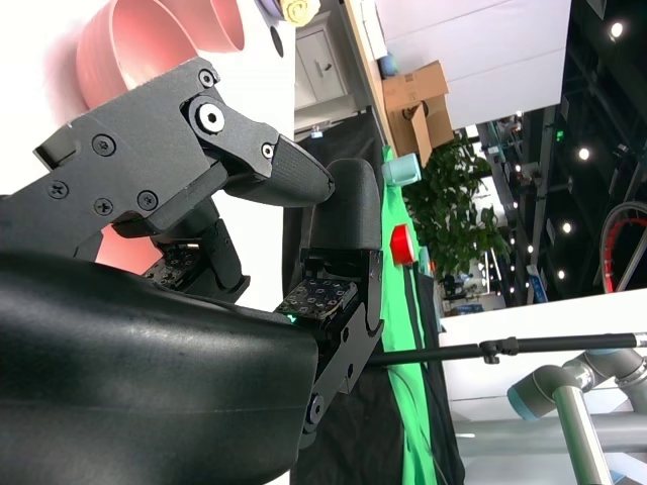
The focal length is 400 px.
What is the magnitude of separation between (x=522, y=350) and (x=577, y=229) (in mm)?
4376

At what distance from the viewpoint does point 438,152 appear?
3752 mm

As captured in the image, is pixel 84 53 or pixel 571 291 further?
pixel 571 291

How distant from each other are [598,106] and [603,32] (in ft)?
2.193

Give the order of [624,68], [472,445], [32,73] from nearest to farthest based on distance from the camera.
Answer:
1. [32,73]
2. [472,445]
3. [624,68]

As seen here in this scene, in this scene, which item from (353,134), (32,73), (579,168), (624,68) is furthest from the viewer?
(579,168)

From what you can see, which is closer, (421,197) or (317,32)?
(317,32)

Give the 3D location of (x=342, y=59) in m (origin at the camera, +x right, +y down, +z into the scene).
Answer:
(0.075, -0.869, 1.854)

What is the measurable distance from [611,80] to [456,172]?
1493mm

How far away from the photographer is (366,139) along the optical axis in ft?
3.483

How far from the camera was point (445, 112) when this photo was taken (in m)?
2.086

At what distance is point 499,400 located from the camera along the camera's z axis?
2.909 m

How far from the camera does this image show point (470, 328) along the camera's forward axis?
12.157 feet

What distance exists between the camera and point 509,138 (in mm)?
4918

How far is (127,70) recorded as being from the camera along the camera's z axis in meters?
0.329

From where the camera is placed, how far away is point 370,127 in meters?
1.086

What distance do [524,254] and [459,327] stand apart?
1.722m

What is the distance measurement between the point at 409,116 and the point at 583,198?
3.333 m

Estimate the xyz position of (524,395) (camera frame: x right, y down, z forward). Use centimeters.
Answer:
(105.2, 80.1, 209.9)

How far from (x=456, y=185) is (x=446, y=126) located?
168.6 centimetres

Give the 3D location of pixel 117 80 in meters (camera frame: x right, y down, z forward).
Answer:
(-0.137, -0.108, 0.259)

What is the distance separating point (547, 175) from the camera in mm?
4493

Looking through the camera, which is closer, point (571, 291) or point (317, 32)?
point (317, 32)
